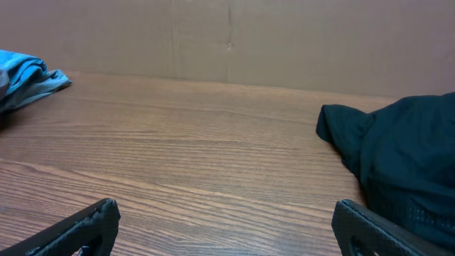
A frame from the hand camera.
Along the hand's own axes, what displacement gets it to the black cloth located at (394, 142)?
right by 0.230 m, down by 0.078 m, forward by 0.206 m
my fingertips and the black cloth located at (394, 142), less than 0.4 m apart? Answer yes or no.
yes
